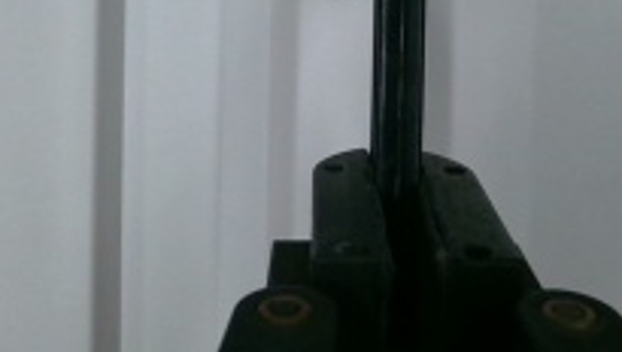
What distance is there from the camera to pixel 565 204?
0.32 metres

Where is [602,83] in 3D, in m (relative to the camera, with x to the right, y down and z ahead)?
(0.143, -0.046, 0.320)

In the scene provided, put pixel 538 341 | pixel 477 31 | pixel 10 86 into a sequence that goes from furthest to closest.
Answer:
pixel 477 31
pixel 10 86
pixel 538 341

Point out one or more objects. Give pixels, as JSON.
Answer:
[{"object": "black carry handle", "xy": [398, 4]}]

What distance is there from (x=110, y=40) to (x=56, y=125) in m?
0.04

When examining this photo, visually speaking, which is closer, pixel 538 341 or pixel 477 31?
pixel 538 341

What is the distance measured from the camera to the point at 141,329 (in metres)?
0.27

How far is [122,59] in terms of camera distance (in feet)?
0.88

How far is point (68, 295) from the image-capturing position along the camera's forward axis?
0.889 feet

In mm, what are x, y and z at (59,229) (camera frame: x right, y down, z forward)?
(-102, 21, 269)

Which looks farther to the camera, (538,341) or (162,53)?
(162,53)

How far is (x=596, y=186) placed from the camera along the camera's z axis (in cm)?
32.3

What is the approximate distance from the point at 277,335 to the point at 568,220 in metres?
0.28

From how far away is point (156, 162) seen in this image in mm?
271

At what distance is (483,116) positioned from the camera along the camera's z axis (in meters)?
0.31

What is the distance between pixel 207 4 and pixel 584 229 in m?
0.21

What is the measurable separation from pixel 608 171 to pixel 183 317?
0.21 m

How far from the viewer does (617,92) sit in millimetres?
321
